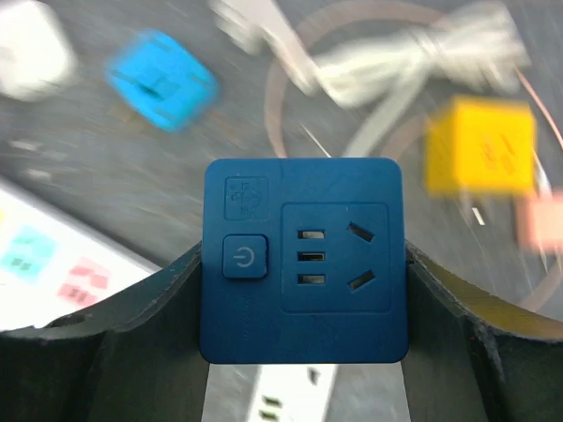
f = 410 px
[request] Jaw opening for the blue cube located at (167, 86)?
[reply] I'd estimate 7.1 centimetres.
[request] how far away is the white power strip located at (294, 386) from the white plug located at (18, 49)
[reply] About 30.8 centimetres, straight-line.
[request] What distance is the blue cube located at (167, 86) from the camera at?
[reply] The blue cube located at (167, 86) sits about 29.9 centimetres away.
